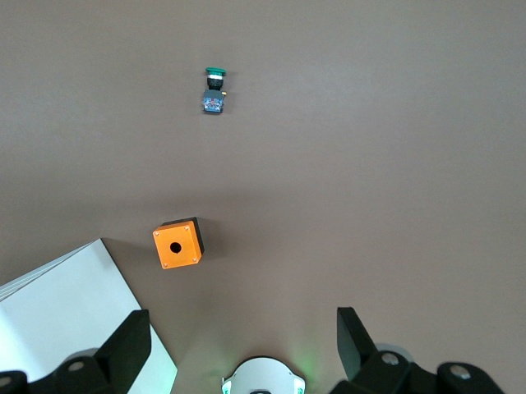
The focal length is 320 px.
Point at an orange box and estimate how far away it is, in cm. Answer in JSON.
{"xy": [177, 240], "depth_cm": 60.6}
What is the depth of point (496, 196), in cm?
63.9
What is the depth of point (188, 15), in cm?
58.1
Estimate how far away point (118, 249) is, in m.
0.68
